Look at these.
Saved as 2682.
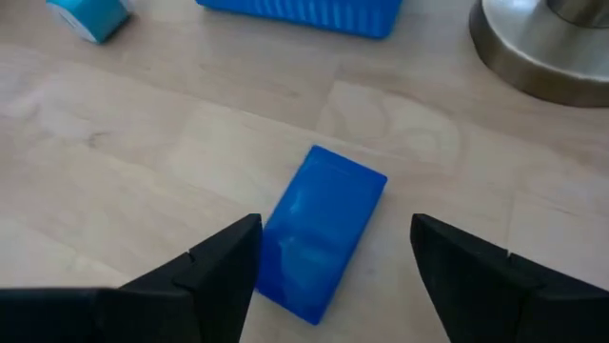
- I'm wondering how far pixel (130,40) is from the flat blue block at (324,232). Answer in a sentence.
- Pixel (130,40) lies at a distance from the flat blue block at (324,232) of about 18.8 cm.
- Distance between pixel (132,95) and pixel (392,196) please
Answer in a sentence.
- Pixel (132,95) and pixel (392,196) sit about 15.9 cm from each other.
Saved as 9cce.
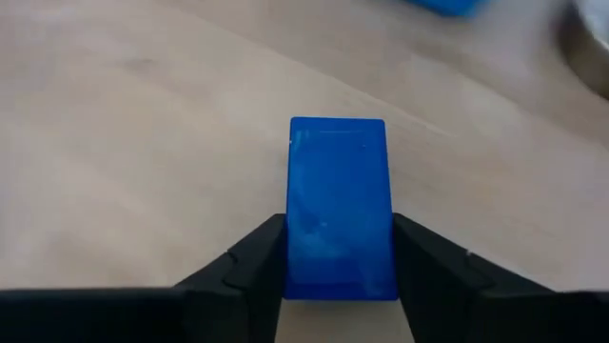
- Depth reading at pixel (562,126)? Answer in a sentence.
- The range from the camera to pixel (562,126) is 13.9 cm.
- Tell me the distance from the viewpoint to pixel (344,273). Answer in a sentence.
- Looking through the camera, pixel (344,273) is about 9.0 cm away.
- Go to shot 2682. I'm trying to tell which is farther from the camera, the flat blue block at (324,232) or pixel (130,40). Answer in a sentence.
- Out of the flat blue block at (324,232) and pixel (130,40), the one further from the camera is pixel (130,40).
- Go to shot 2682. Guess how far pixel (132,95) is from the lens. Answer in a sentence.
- Pixel (132,95) sits 18.2 cm from the camera.
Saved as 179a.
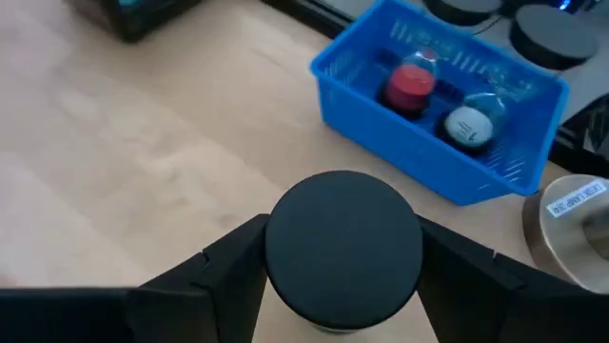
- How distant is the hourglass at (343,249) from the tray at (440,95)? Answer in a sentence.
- Measured point to point, the tray at (440,95) and the hourglass at (343,249) are 23.4 cm apart.
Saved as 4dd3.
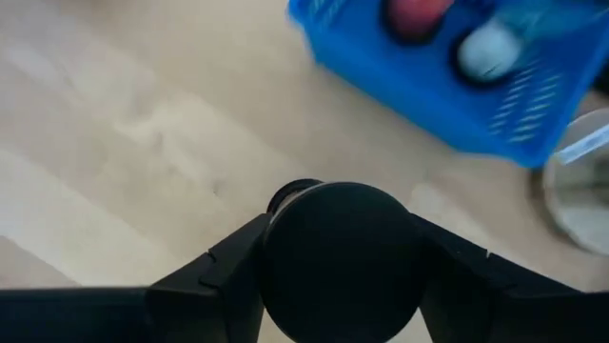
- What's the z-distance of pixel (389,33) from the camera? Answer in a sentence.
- The scene depth at pixel (389,33) is 21.6 cm.
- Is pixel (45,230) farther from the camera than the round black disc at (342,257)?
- Yes.
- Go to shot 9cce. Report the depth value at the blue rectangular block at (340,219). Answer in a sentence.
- The distance between the camera and the blue rectangular block at (340,219) comes out to 9.5 cm.
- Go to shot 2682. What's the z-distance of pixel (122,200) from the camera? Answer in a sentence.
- Looking through the camera, pixel (122,200) is about 15.2 cm away.
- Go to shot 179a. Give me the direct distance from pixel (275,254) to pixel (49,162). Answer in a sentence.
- The direct distance between pixel (275,254) and pixel (49,162) works out to 21.5 cm.
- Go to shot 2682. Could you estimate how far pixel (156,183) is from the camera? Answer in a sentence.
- The picture puts pixel (156,183) at a depth of 15.4 cm.
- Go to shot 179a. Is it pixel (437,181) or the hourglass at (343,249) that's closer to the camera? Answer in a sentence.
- Of the hourglass at (343,249) and pixel (437,181), the one nearer the lens is the hourglass at (343,249).
